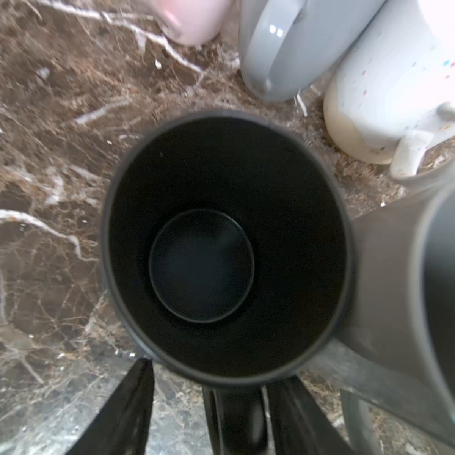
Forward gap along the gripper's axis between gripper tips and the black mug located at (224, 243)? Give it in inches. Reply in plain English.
Only counting the approach direction, the black mug located at (224, 243) is forward of the fingertip plane by 3.1 in.
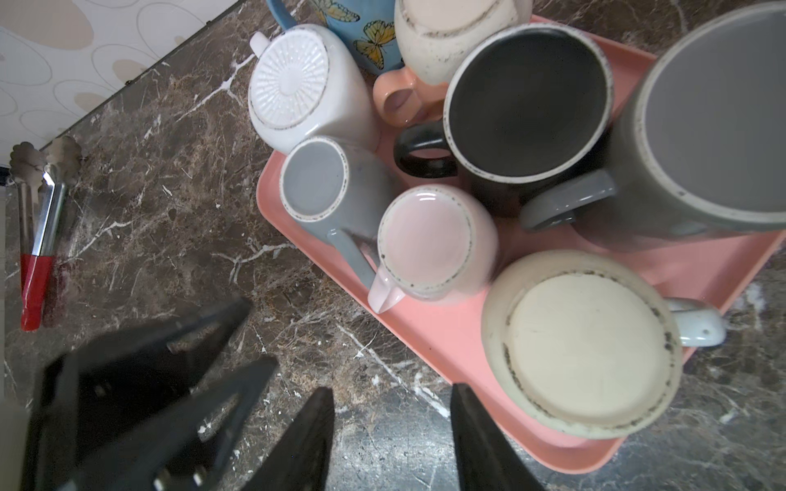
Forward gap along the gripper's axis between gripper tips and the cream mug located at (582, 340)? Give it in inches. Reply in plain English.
Only counting the approach direction, the cream mug located at (582, 340) is forward of the fingertip plane by 1.2 in.
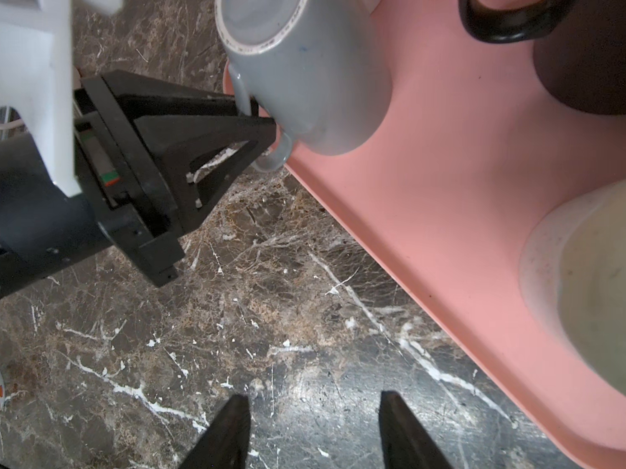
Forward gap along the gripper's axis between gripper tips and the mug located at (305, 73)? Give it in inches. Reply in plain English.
Only counting the approach direction, the mug located at (305, 73) is forward of the fingertip plane by 3.8 in.
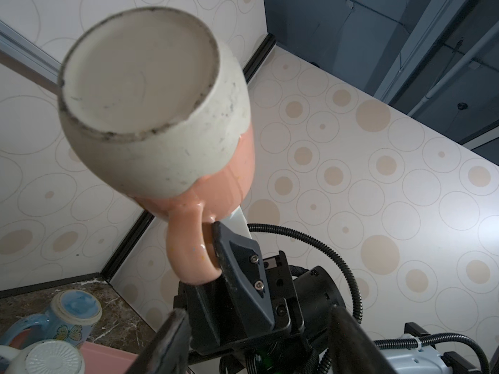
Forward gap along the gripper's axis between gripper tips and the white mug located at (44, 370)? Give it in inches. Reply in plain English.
Only counting the approach direction, the white mug located at (44, 370) is forward of the fingertip plane by 5.2 in.
